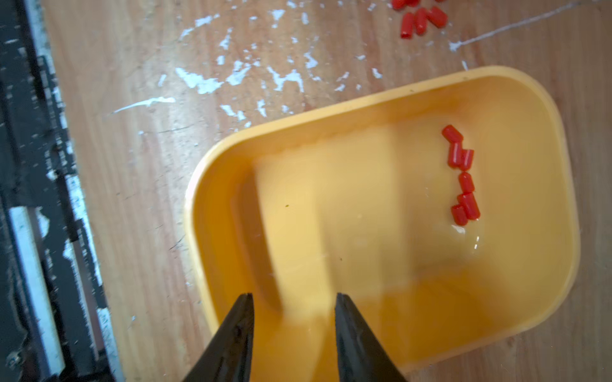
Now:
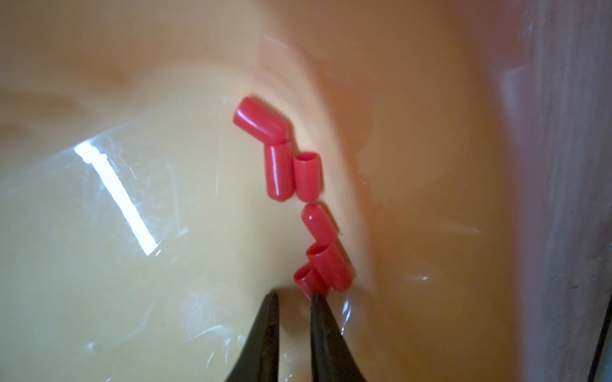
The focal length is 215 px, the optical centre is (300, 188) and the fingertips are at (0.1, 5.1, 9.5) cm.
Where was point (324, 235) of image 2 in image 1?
[472, 190]
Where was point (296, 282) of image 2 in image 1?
[451, 212]
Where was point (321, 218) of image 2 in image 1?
[469, 180]
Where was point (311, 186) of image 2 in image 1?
[470, 167]
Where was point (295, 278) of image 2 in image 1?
[453, 210]
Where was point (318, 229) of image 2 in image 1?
[470, 187]
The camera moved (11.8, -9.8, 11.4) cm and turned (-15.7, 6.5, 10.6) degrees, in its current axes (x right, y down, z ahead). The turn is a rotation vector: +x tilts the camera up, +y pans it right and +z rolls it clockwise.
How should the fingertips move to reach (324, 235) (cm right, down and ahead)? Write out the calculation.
Same point in image 1: (472, 190)
Lens distortion: small
Without the rotation = (472, 190) rotated by (15.7, -6.5, -10.6) degrees = (435, 103)
Disparity in y = 103 − 235 = -132 px
Pixels from centre = 103 − 188 = -85 px
Depth = (focal length × move down − pixels from centre × move ahead) / disparity = (215 × (-9.8) − (-85) × 11.4) / (-132) = (-2107 − (-969)) / (-132) = -1138 / (-132) = 8.6 cm
Right of the camera = (x − centre x) × depth / focal length = (324 − 300) × 8.6 / 215 = 1.0 cm
Down from the camera = (y − centre y) × depth / focal length = (235 − 188) × 8.6 / 215 = 1.9 cm
From the fingertips = (right, down, depth) − fingertips = (1.0, 1.9, 8.6) − (0.1, 5.1, 9.5) = (0.9, -3.2, -0.9) cm
Between the fingers? no
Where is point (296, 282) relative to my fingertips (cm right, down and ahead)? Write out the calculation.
Same point in image 1: (451, 212)
Lens distortion: small
Without the rotation = (451, 212) rotated by (15.7, -6.5, -10.6) degrees = (417, 128)
Disparity in y = 128 − 282 = -154 px
Pixels from centre = 128 − 188 = -60 px
Depth = (focal length × move down − pixels from centre × move ahead) / disparity = (215 × (-9.8) − (-60) × 11.4) / (-154) = (-2107 − (-684)) / (-154) = -1423 / (-154) = 9.2 cm
Right of the camera ≈ -0.2 cm
Down from the camera ≈ 3.8 cm
From the fingertips = (right, down, depth) − fingertips = (-0.2, 3.8, 9.2) − (0.1, 5.1, 9.5) = (-0.3, -1.3, -0.3) cm
Between the fingers? maybe
